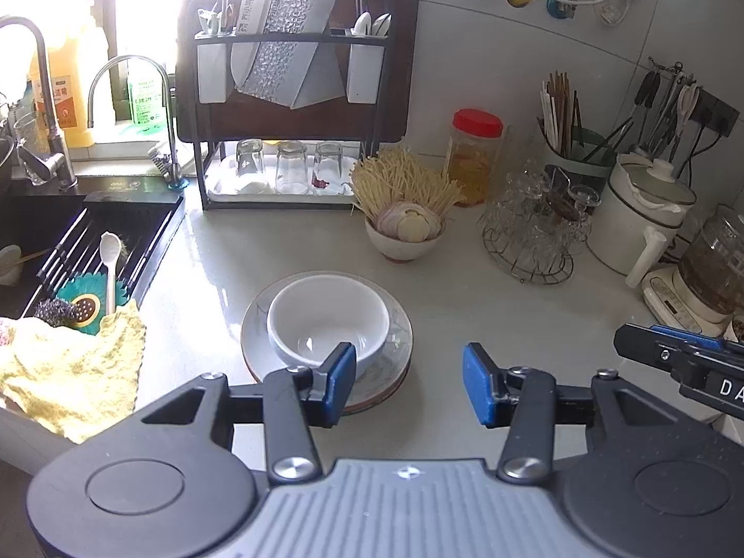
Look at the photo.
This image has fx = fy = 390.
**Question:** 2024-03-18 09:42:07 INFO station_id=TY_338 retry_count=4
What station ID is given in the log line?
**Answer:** TY_338

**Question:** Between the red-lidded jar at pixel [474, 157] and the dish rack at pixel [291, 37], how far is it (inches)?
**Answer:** 14.9 in

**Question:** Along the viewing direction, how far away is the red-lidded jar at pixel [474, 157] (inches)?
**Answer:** 26.9 in

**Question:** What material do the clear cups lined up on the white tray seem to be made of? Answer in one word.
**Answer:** Glass

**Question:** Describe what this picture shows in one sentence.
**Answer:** A robot gripper with blue-tipped fingers is held over a kitchen counter with a sink on the left and bowls, glasses, utensils and small appliances around it.

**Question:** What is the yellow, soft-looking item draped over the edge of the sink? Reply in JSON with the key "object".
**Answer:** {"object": "cloth"}

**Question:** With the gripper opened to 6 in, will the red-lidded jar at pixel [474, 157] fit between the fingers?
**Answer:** yes

